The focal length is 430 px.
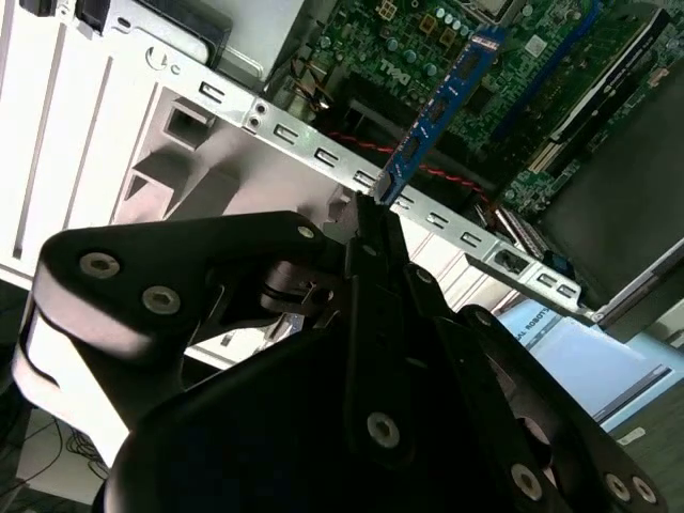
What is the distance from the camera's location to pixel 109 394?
67 millimetres

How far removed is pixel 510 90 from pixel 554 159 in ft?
0.240

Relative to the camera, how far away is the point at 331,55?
12.76 inches

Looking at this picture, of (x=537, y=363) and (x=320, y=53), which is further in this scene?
(x=320, y=53)

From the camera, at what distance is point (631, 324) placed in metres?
0.255

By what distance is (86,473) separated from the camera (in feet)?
6.094

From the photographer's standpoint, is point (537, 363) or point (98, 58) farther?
point (98, 58)

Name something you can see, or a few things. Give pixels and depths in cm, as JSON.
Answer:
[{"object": "ram", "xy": [440, 105], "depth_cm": 15.0}, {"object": "motherboard", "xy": [449, 44], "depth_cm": 31.1}]

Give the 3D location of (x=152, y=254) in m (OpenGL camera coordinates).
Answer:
(-0.037, 0.000, -0.082)

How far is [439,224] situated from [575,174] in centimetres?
21.8

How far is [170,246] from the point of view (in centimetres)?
8.7

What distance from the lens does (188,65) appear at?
0.610 feet

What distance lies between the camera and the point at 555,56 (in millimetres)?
315

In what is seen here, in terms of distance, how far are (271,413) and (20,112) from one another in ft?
1.400

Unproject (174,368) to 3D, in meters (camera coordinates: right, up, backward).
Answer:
(-0.030, -0.021, -0.076)

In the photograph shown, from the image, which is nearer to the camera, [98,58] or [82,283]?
[82,283]

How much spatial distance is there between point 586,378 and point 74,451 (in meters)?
2.035

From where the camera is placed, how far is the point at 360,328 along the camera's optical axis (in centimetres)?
8.6
